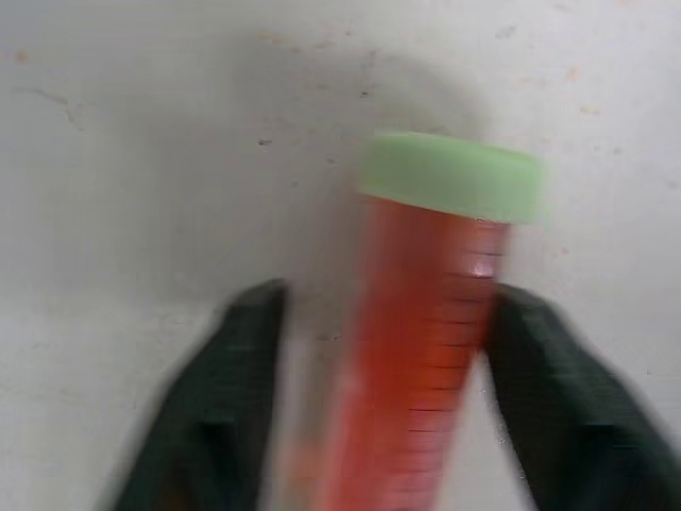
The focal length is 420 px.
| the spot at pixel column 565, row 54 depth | 3.6 inches. |
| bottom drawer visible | No. |
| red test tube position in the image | column 421, row 351 |
